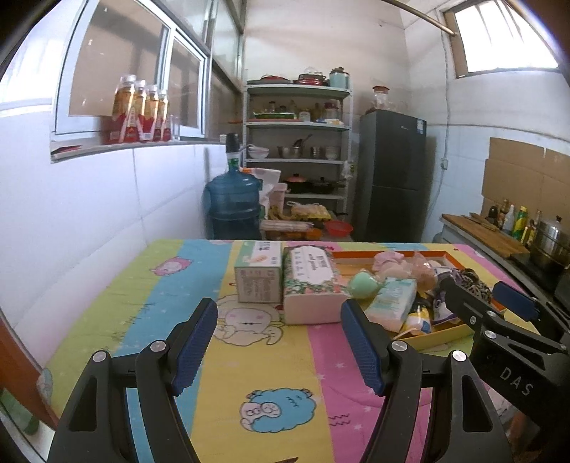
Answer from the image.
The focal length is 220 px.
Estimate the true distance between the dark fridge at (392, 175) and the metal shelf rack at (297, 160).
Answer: 89.8 cm.
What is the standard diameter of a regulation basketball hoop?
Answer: A regulation basketball hoop has an inside diameter of 18 inches, or about 46 centimetres.
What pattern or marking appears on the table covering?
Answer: Colourful stripes with cartoon animals
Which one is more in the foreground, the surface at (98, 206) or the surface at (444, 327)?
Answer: The surface at (444, 327).
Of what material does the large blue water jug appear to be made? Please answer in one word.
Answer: Plastic
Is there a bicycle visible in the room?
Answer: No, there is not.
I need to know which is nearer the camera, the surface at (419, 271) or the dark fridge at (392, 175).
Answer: The surface at (419, 271).
